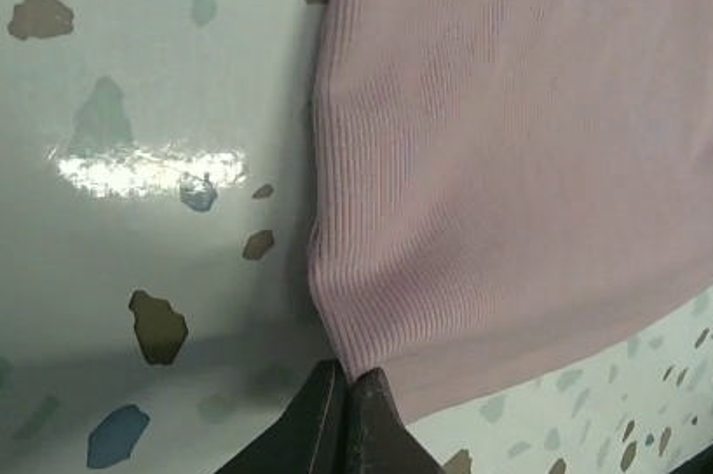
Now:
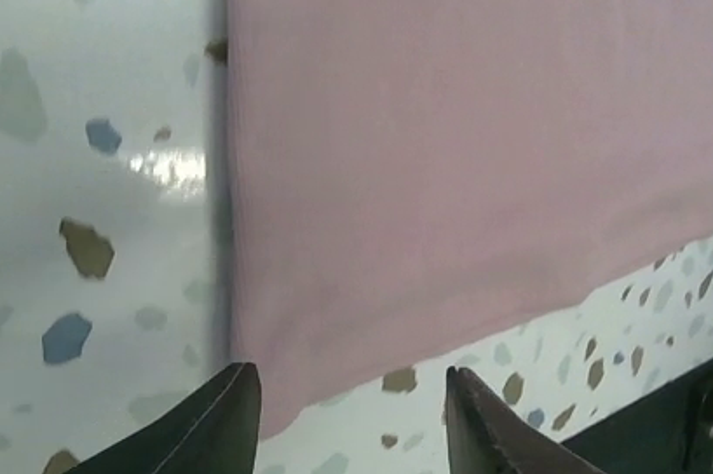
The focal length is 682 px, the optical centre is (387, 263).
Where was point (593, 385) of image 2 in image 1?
[624, 468]
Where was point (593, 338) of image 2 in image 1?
[632, 420]
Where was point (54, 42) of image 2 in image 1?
[160, 71]
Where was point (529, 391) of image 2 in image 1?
out of view
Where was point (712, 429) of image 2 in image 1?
out of view
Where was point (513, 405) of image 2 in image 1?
out of view
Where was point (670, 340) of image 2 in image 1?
[694, 420]
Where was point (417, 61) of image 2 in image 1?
[531, 123]
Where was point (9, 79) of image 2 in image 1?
[99, 113]
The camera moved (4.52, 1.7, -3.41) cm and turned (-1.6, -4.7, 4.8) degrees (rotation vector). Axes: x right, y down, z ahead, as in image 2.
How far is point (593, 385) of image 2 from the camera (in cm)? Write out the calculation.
Same point in image 1: (624, 468)
Lens distortion: small
Corrected for the turn = (624, 468) rotated by (1.6, 4.7, -4.8) degrees = (703, 431)
Shift in x = 703 − 593 = 110 px
Pixels from centre = 703 − 387 = 316 px
Depth = (focal length × move right − pixels from centre × move ahead) ÷ shift = (682 × 4.52 − 316 × (-3.41)) ÷ 110 = (3082.64 − (-1077.56)) ÷ 110 = 4160.2 ÷ 110 = 37.8 cm
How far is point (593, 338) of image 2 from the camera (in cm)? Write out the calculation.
Same point in image 1: (632, 420)
Lens distortion: small
Corrected for the turn = (632, 420) rotated by (1.6, 4.7, -4.8) degrees = (708, 381)
Shift in x = 708 − 593 = 115 px
Pixels from centre = 708 − 387 = 321 px
Depth = (focal length × move right − pixels from centre × move ahead) ÷ shift = (682 × 4.52 − 321 × (-3.41)) ÷ 115 = (3082.64 − (-1094.61)) ÷ 115 = 4177.25 ÷ 115 = 36.3 cm
